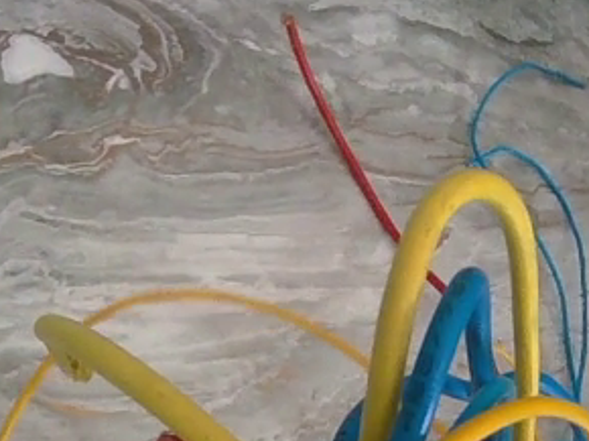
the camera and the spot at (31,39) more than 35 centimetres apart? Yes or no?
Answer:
no
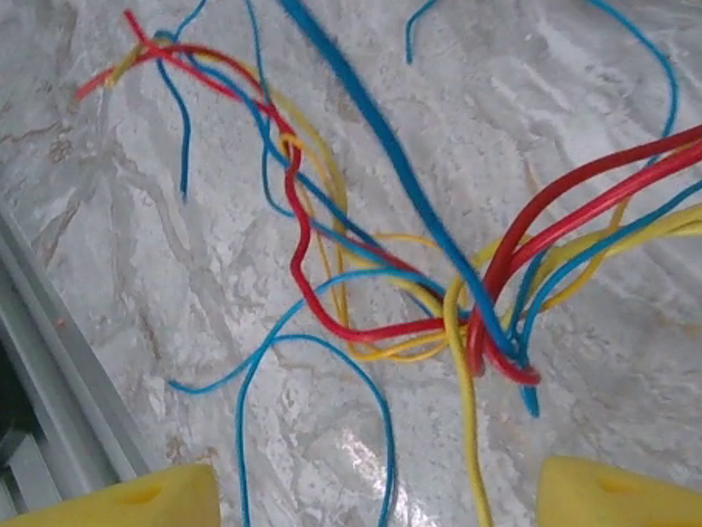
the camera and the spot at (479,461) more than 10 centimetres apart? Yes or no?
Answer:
yes
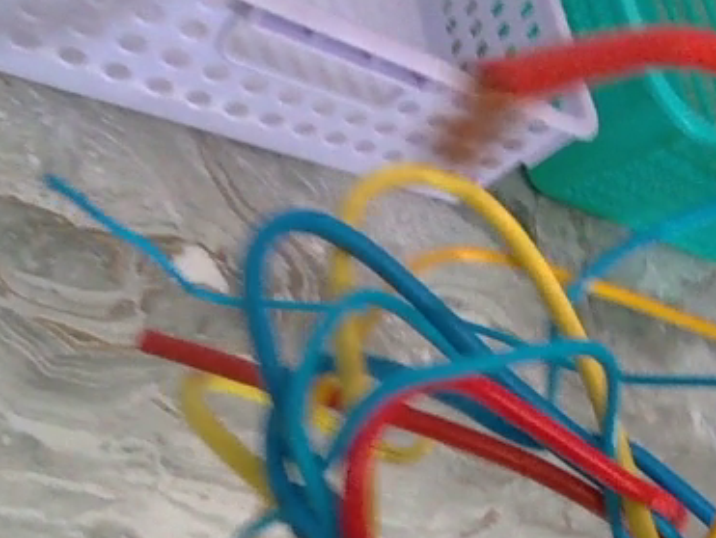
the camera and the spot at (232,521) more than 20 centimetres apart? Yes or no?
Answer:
yes
